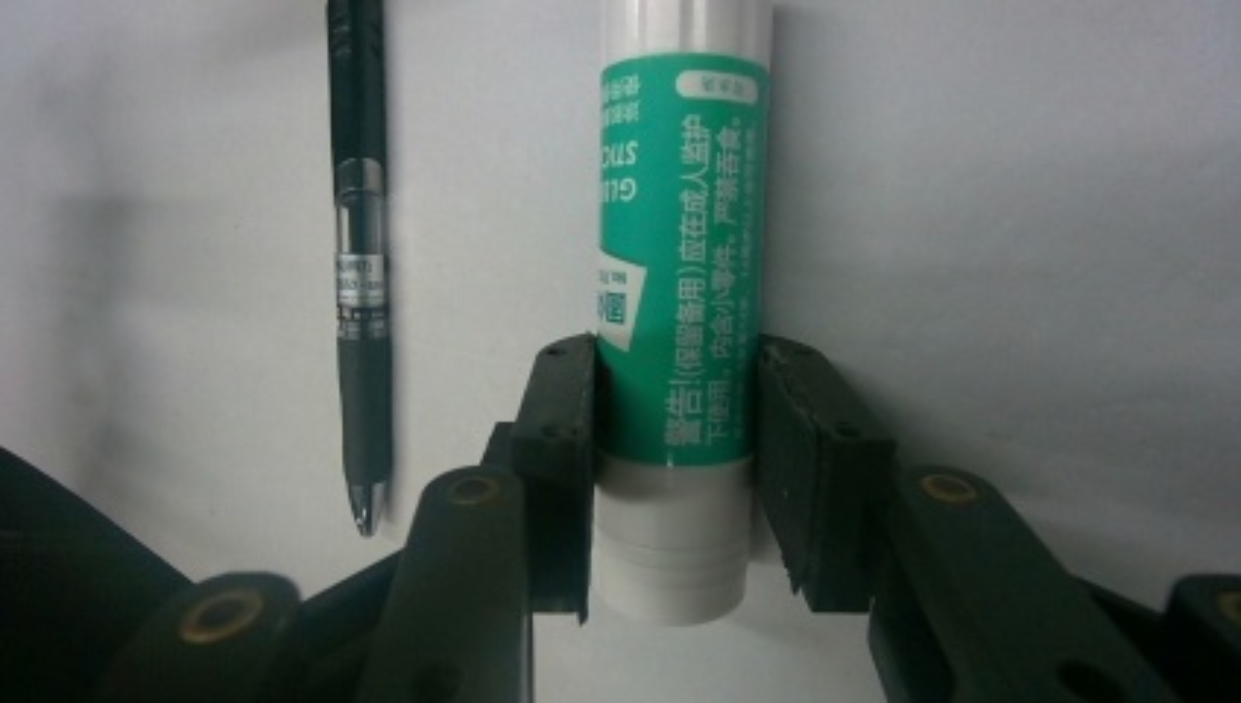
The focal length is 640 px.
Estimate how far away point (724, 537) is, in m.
0.087
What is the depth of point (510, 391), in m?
0.141
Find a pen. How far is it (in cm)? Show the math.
Pixel: (358, 370)
Endpoints: (338, 268), (384, 266)
Size in the image = √((384 - 338)² + (268 - 266)²) = 46 px
Real size ≈ 1.1 cm
Distance = focal length · real size / size in the image = 640 · 1.1 / 46 = 15.3 cm
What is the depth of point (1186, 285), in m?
0.075
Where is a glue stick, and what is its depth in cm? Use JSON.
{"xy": [686, 48], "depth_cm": 7.5}
